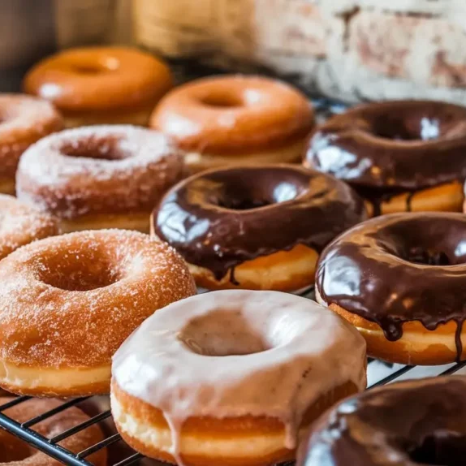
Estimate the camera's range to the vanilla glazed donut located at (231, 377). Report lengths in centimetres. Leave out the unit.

48.3

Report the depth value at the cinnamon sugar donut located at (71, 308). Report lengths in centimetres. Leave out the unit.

54.1

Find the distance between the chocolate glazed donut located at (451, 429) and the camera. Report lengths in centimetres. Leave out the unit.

46.5

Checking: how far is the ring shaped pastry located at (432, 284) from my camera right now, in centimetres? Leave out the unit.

53.2

